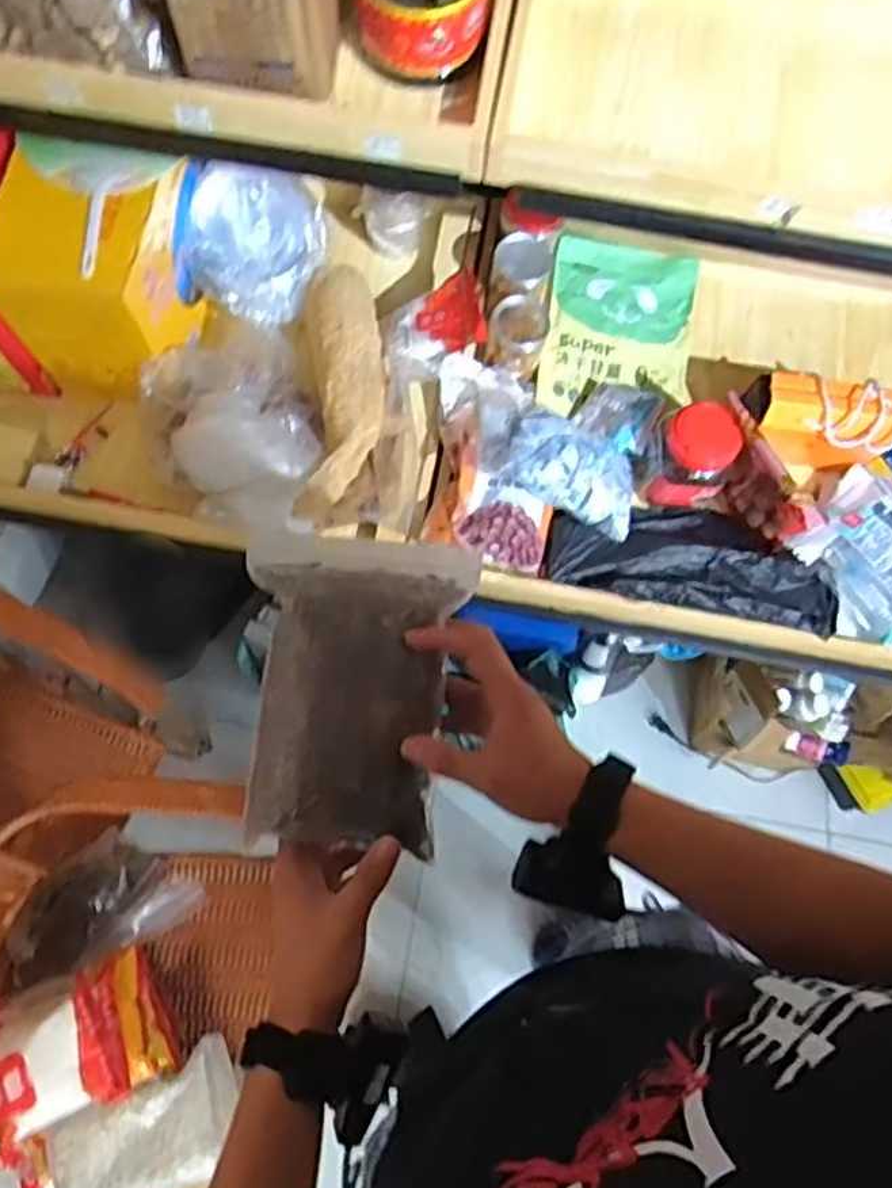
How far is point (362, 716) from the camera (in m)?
0.510
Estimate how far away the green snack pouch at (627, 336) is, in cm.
127.6
